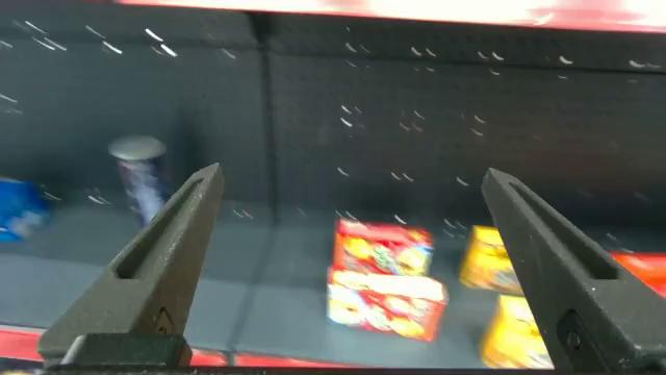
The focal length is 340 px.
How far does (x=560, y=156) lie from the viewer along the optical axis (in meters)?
0.557

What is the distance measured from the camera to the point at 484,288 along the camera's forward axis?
1.873 feet

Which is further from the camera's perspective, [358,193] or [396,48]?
[358,193]

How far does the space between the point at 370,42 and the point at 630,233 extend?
0.577 m

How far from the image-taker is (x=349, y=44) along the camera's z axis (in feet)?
1.667

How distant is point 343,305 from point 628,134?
19.79 inches

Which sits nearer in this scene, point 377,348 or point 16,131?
point 377,348

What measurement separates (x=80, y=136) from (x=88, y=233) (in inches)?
7.51

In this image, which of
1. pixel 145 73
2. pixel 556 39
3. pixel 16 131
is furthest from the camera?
pixel 16 131

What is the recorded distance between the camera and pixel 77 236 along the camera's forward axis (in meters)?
0.678

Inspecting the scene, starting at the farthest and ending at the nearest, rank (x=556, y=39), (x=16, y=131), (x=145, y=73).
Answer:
1. (x=16, y=131)
2. (x=145, y=73)
3. (x=556, y=39)

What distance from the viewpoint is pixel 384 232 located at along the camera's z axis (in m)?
0.556

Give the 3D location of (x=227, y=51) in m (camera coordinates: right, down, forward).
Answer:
(-0.157, -0.207, 0.535)

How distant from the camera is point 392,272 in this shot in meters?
0.570

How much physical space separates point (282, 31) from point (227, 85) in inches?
5.08

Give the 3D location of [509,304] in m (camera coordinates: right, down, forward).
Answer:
(0.221, 0.146, 0.419)

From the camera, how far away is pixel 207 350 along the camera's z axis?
48.4 cm

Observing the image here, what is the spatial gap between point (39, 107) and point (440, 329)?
79.8cm

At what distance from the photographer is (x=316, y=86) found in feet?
1.798

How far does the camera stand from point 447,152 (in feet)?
1.907

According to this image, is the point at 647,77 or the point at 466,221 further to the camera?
the point at 466,221

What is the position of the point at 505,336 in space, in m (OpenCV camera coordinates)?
(0.222, 0.191, 0.431)

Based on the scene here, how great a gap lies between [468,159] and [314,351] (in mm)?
390
